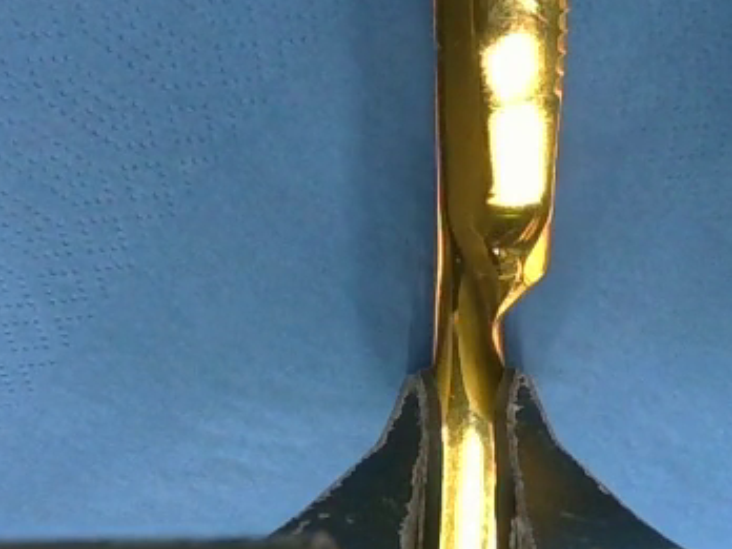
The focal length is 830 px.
**Is the point at (293, 392) out past 6 cm from the camera? (yes/no)**
yes

**does the point at (430, 234) sit further than 9 cm away from the lens
(yes/no)**
yes

**Say the depth of the point at (207, 251). (in centimetres)**
13.6 cm

**Estimate depth: the point at (688, 32). (in centimetres)**
11.8 cm

**Distance from the point at (91, 261) to the point at (240, 196) in centimetres?**
2.7 cm

**From where this photo was taken, how far away is the point at (240, 196) in centimetres?**
13.1 cm

